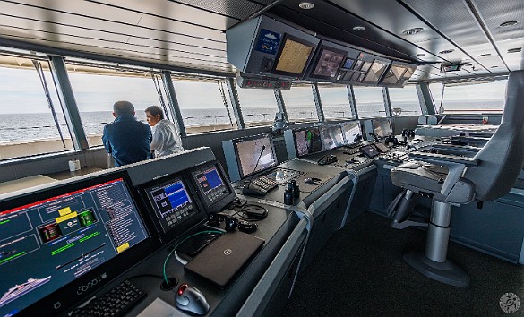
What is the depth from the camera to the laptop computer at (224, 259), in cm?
91.5
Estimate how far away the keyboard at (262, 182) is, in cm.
187.0
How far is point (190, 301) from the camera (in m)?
0.684
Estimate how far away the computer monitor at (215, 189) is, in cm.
140.3
